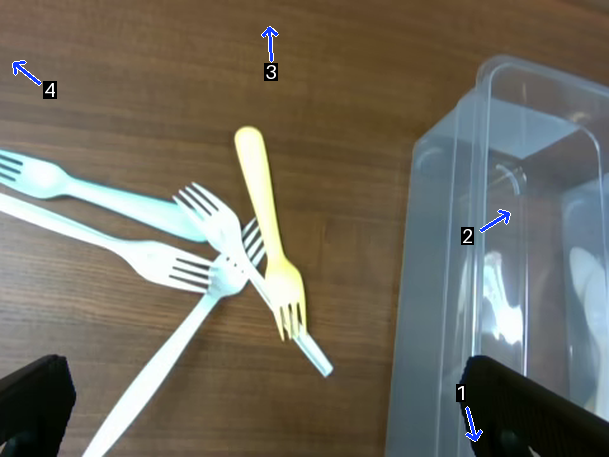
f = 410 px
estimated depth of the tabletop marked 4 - 28.0 cm
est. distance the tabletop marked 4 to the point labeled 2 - 41.0 cm
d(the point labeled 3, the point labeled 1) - 34.1 cm
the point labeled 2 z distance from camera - 37.0 cm
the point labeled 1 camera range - 9.2 cm
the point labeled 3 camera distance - 34.7 cm
